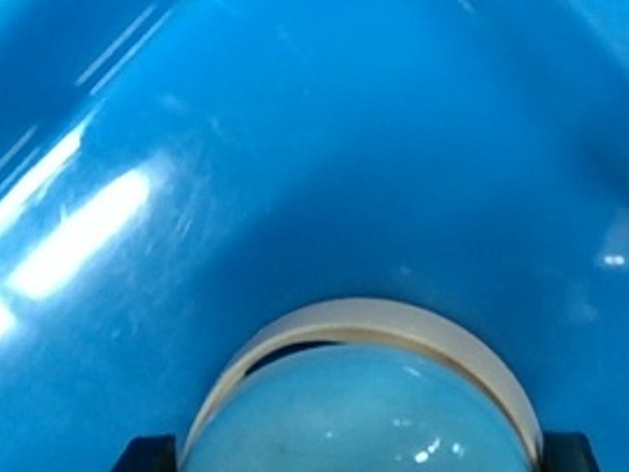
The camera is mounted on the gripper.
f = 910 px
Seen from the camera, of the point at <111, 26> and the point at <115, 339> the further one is the point at <115, 339>.
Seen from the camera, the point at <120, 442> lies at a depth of 6.8 inches.
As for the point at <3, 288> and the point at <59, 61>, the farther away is the point at <3, 288>.
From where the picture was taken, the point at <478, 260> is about 6.1 inches away.
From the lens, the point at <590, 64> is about 4.9 inches away.
